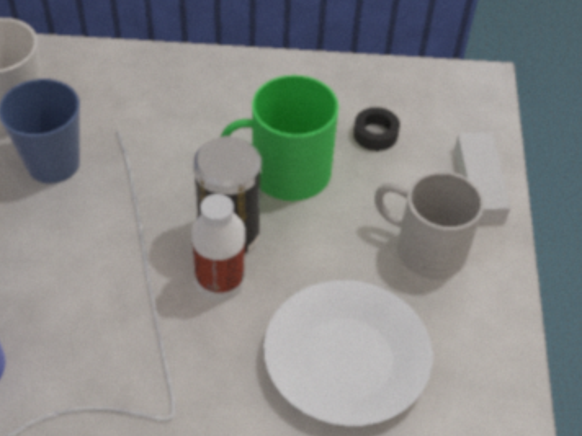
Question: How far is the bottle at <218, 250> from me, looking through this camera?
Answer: 88.4 centimetres

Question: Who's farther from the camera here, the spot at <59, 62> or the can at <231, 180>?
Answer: the spot at <59, 62>

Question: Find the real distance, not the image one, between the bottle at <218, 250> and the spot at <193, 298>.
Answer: 9.0 centimetres

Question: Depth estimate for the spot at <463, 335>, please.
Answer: 93.6 centimetres

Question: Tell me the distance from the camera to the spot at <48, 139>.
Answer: 97.1 centimetres

